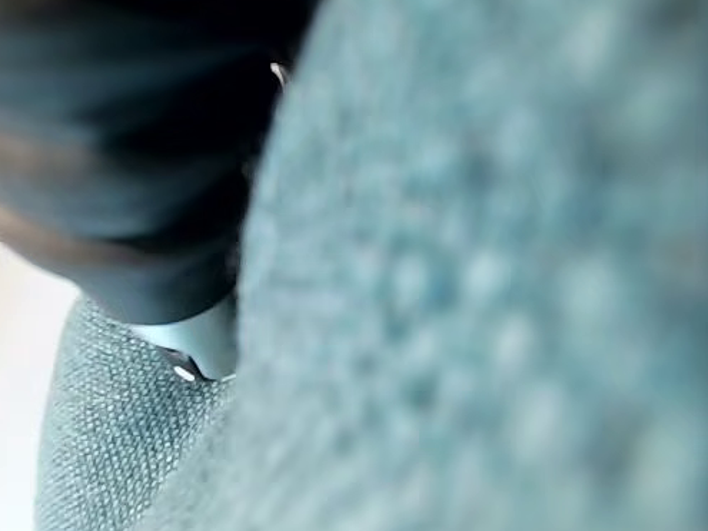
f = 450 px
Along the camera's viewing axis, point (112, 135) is 5.3 centimeters out.
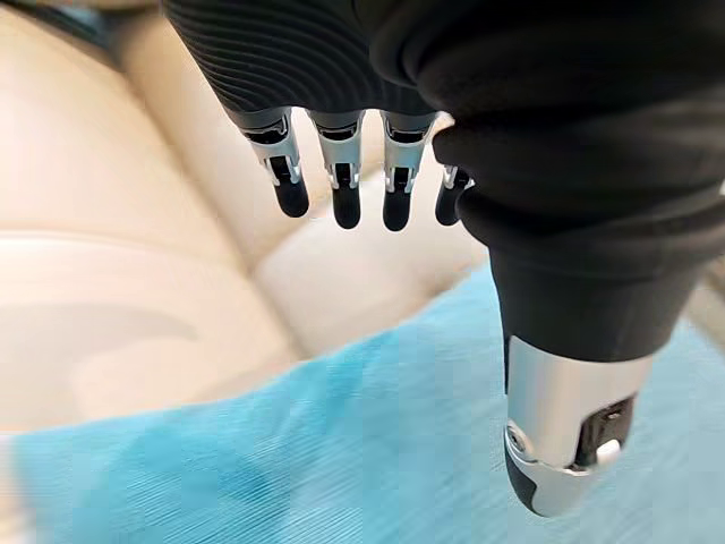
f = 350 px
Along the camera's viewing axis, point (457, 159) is 6.3 centimeters out.
